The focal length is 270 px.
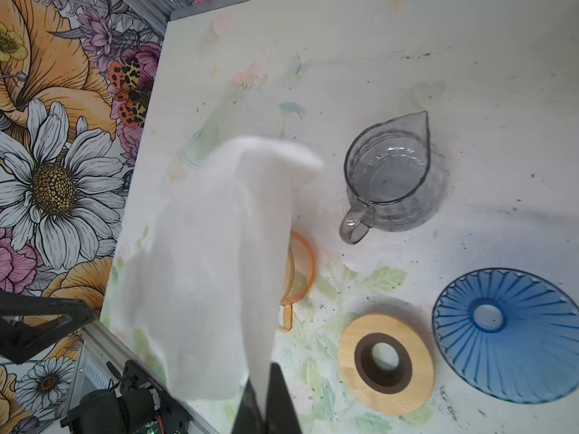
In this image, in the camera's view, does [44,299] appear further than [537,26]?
No

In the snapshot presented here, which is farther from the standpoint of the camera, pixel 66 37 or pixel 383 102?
pixel 66 37

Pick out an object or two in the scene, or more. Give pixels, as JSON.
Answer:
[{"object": "white paper coffee filter", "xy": [217, 270]}]

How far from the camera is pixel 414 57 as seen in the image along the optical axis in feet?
1.189

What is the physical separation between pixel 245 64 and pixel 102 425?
0.604 meters

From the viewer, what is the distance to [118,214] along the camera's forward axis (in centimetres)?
66.5

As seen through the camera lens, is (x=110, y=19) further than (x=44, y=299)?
Yes

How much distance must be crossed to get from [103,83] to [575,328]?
822 mm

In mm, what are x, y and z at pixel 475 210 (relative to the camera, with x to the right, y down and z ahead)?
(200, -6, 313)

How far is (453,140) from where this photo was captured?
1.087ft

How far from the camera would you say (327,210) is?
387 millimetres

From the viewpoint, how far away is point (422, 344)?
29.3 centimetres

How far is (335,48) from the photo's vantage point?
415 mm

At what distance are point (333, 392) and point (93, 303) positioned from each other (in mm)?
648

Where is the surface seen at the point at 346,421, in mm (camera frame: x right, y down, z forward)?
(71, 244, 340)

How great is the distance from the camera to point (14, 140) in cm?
46.9

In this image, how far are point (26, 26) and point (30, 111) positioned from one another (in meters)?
0.140

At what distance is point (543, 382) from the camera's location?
21.5cm
